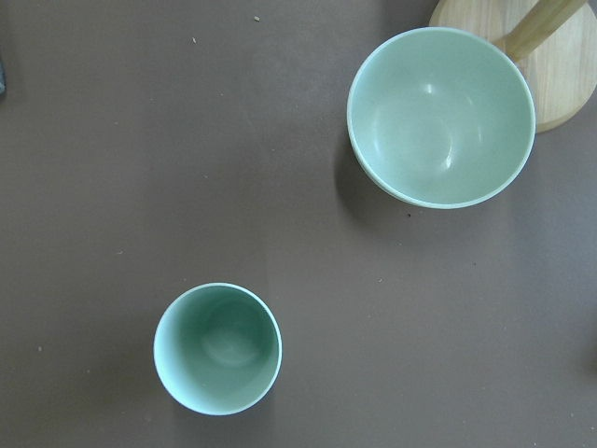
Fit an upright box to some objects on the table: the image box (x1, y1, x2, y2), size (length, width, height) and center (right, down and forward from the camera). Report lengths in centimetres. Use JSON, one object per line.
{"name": "light green cup", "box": [154, 283, 283, 415], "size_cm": [7.7, 7.0, 7.9], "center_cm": [-5.2, 8.3, 30.0]}
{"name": "light green bowl", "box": [347, 27, 535, 208], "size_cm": [13.1, 12.6, 5.5], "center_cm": [10.3, -7.5, 33.5]}

